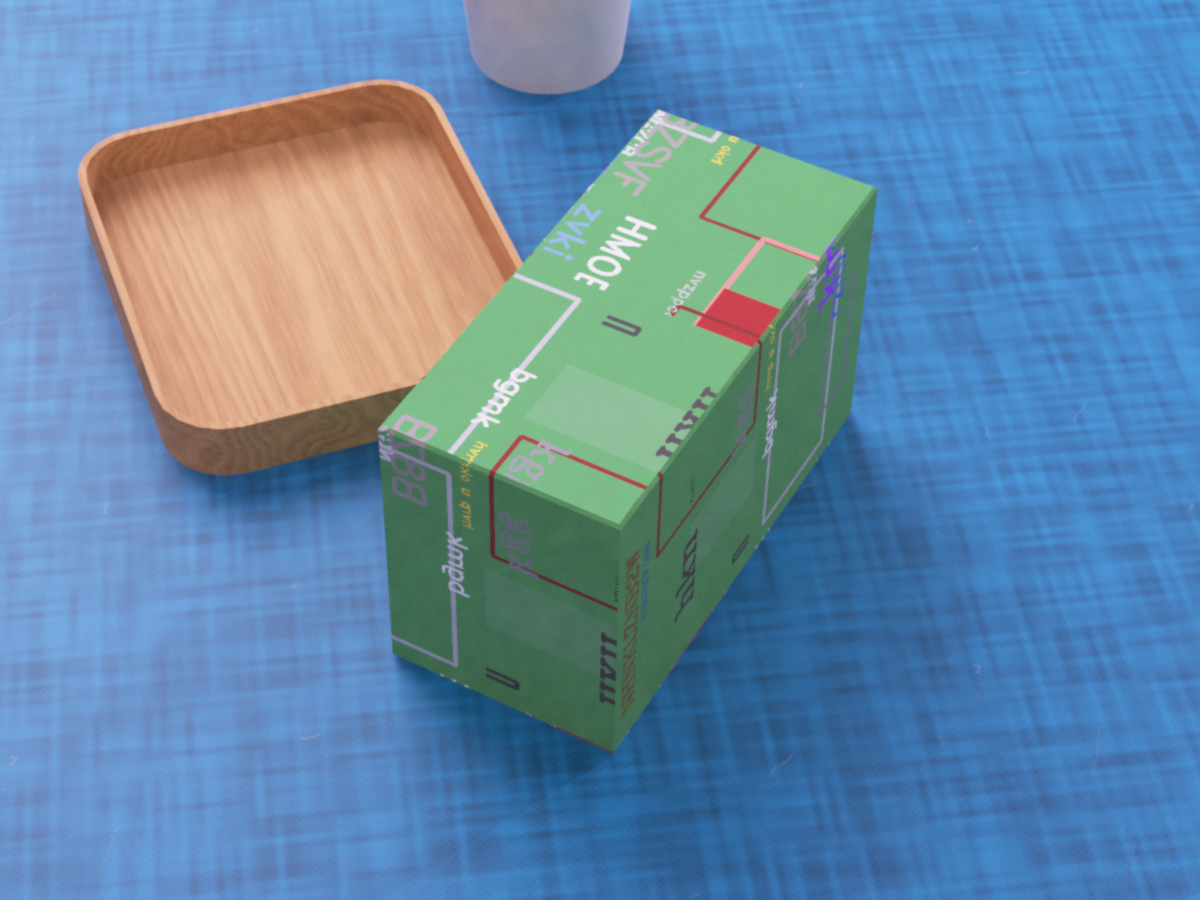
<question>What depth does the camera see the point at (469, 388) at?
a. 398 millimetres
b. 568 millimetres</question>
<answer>b.</answer>
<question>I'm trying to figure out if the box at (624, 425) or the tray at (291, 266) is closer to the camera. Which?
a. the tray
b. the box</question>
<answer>b.</answer>
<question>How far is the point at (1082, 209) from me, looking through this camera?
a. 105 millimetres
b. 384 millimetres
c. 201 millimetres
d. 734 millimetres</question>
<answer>d.</answer>
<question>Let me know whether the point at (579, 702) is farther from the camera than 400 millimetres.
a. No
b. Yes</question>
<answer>b.</answer>
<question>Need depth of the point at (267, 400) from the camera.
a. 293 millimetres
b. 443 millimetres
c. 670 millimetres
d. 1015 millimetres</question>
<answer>c.</answer>
